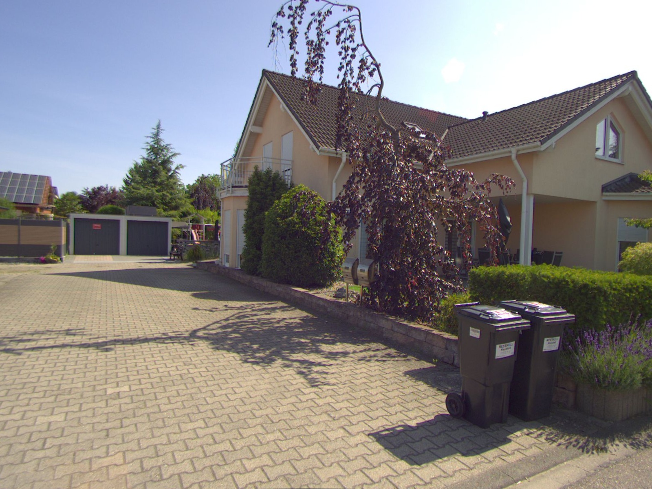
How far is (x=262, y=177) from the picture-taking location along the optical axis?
1208 cm

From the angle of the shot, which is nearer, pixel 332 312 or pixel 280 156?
pixel 332 312

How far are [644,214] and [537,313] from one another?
35.6ft

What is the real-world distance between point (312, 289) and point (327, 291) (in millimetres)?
812

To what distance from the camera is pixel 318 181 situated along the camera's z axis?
42.6 ft

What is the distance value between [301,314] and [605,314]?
4.64 meters

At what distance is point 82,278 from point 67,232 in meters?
17.3

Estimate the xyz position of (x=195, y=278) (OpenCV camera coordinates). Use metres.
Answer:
(-3.86, 0.98, 11.73)

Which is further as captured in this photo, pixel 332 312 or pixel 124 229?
pixel 124 229

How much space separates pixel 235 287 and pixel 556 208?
11.0 meters

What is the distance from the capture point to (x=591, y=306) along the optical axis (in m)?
3.96

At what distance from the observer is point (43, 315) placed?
630cm

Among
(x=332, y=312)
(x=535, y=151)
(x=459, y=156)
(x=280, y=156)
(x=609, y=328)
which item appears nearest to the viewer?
(x=609, y=328)

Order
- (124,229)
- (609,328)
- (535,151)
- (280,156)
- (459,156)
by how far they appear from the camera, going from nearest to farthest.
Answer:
(609,328) < (535,151) < (459,156) < (280,156) < (124,229)

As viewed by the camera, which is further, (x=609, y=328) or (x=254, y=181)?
(x=254, y=181)

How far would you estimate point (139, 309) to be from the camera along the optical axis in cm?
712

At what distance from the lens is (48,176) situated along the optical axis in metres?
49.1

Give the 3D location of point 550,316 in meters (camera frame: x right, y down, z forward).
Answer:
(1.87, 0.57, 3.43)

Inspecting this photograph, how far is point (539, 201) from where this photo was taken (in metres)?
14.5

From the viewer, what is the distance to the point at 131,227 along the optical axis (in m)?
25.9

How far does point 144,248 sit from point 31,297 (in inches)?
779

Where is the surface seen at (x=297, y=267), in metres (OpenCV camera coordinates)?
(-0.71, 0.54, 9.82)

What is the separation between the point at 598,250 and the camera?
1334 cm
